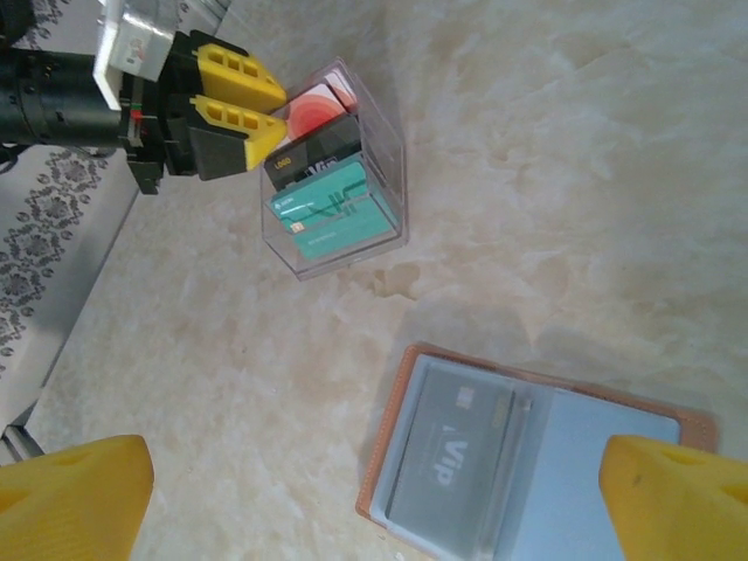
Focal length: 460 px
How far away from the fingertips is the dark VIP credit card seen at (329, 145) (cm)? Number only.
28.0
